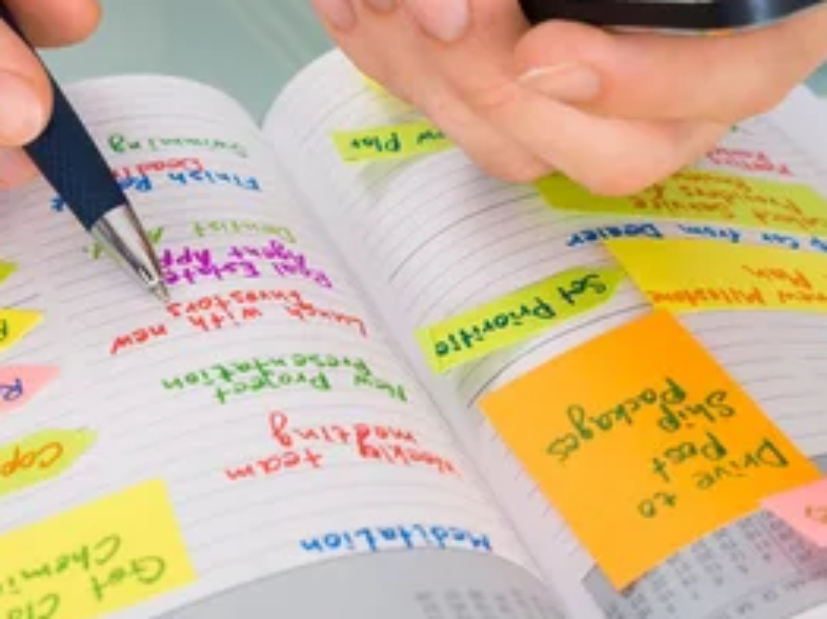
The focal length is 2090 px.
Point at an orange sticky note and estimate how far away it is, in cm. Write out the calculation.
Pixel: (645, 443)
Edge pixels: (484, 402), (812, 481)
Apparent size = sqrt((812 - 484)^2 + (481 - 402)^2) = 337 px
True size ≈ 6.2 cm
Depth = focal length * true size / apparent size = 2090 * 6.2 / 337 = 38.5 cm
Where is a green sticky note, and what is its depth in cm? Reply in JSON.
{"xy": [711, 203], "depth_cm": 45.2}
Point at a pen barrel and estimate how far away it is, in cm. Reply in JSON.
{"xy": [61, 127], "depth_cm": 40.7}
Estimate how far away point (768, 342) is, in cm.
40.6
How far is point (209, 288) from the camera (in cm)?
40.4
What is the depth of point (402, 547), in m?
0.351
